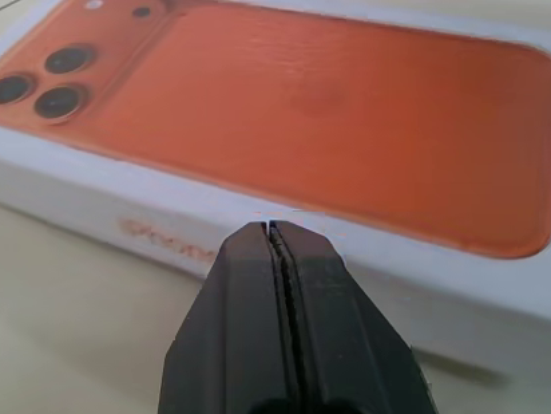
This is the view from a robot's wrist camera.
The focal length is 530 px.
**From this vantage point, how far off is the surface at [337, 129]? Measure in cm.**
Roughly 14.1 centimeters

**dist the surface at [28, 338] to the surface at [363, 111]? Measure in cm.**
Roughly 10.6 centimeters

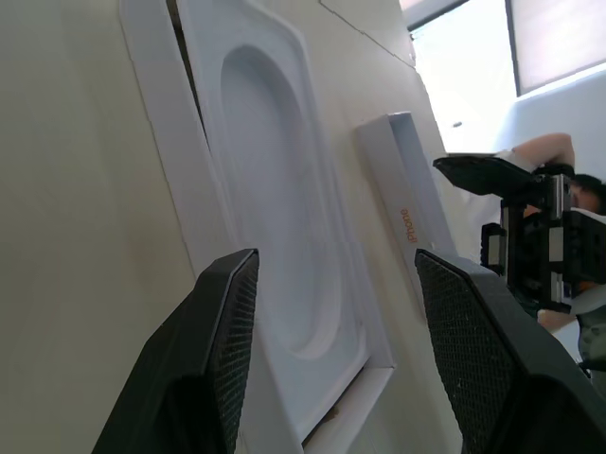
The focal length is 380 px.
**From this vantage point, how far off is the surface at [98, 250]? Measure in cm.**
Roughly 10.8 centimeters

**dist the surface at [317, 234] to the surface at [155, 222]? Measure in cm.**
Roughly 10.4 centimeters

